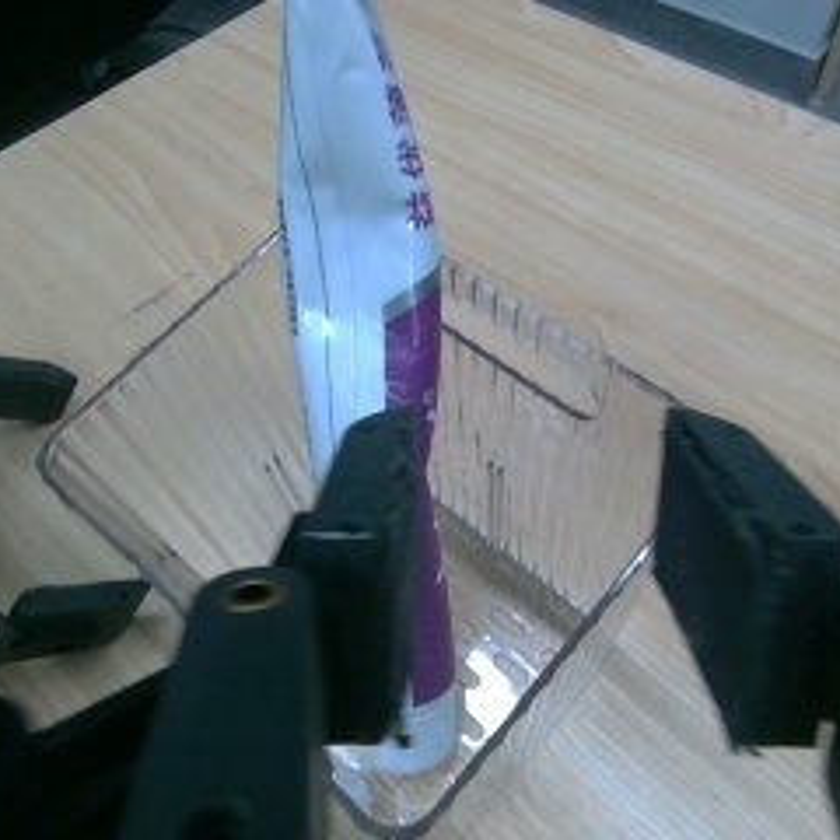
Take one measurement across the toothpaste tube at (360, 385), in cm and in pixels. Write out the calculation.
Physical size ≈ 3.0 cm
Edges: (304, 392), (436, 377)
Apparent size = √((436 - 304)² + (392 - 377)²) = 133 px
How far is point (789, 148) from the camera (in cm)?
35.6
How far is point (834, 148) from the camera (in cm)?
35.4
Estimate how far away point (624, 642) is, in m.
0.235
